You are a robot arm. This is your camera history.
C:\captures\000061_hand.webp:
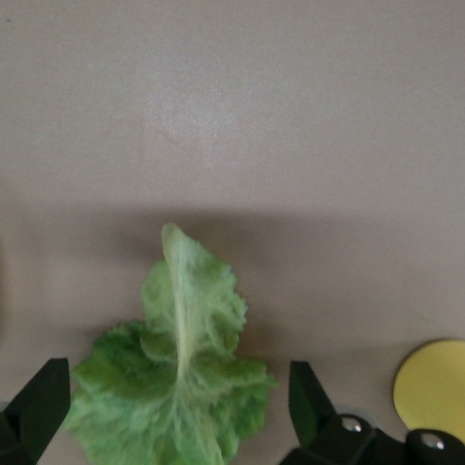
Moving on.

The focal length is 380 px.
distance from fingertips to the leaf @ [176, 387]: 5.2 cm.
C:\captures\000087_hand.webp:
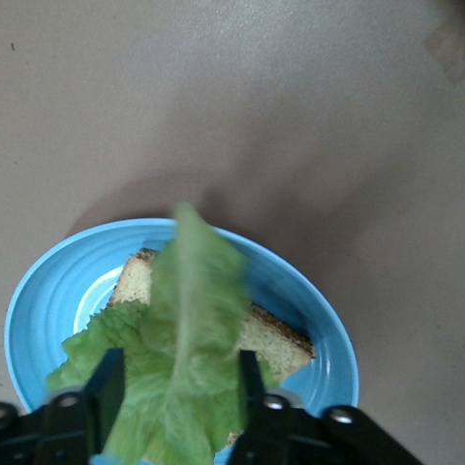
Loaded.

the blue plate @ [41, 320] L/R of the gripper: Left.
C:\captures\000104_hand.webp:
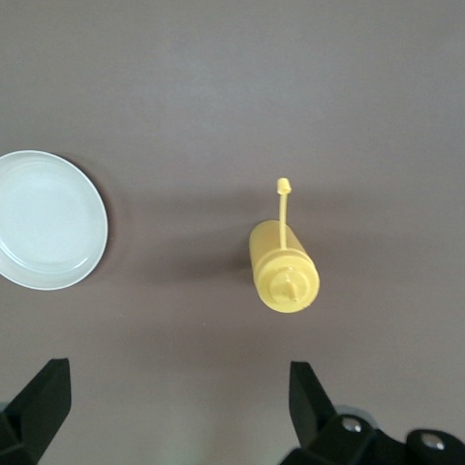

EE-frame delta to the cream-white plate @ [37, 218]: 23.0 cm to the left, 3.9 cm up, 38.1 cm forward.
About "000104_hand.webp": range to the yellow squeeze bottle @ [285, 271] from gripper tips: 21.8 cm.
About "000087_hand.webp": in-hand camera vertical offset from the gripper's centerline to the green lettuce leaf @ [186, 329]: 2.2 cm up.
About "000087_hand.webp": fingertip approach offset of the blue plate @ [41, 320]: 5.3 cm.
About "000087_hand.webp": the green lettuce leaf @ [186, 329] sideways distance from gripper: 0.2 cm to the right.
